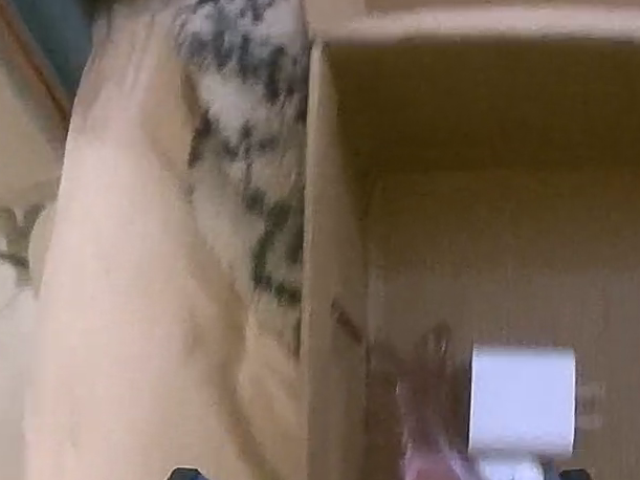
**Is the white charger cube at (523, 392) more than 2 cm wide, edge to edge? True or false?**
true

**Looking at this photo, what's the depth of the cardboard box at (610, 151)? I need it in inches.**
about 10.6 in

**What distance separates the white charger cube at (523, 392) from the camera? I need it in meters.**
about 0.245 m

